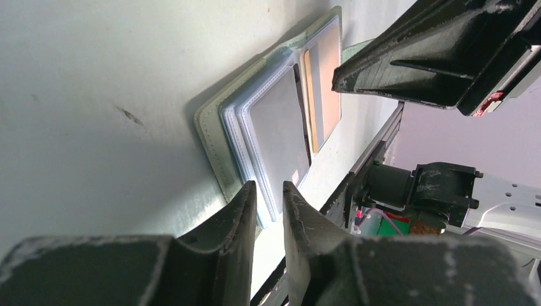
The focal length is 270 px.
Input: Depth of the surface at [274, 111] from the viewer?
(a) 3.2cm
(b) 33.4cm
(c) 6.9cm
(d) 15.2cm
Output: d
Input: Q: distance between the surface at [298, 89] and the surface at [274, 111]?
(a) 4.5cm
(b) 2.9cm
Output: b
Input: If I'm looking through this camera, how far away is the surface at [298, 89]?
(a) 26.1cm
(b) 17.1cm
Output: b
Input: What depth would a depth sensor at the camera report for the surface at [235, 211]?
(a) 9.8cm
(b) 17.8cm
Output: a
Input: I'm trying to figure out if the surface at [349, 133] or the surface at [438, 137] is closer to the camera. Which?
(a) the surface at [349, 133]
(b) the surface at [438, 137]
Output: a
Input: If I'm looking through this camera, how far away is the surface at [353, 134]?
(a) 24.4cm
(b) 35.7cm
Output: b
